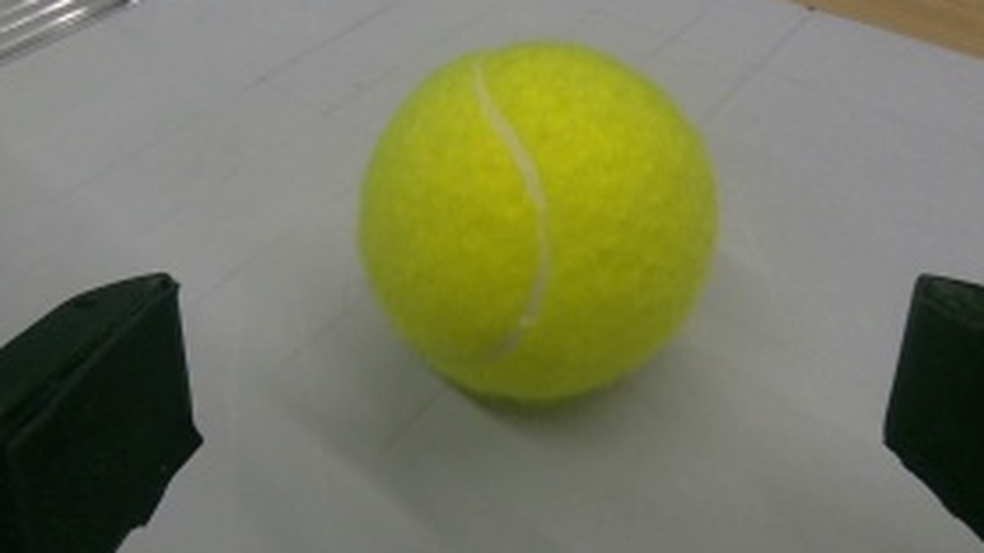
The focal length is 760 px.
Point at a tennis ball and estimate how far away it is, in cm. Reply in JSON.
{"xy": [541, 218], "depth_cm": 11.5}
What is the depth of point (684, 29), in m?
0.258
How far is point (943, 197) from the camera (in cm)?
19.9
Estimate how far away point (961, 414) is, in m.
0.084
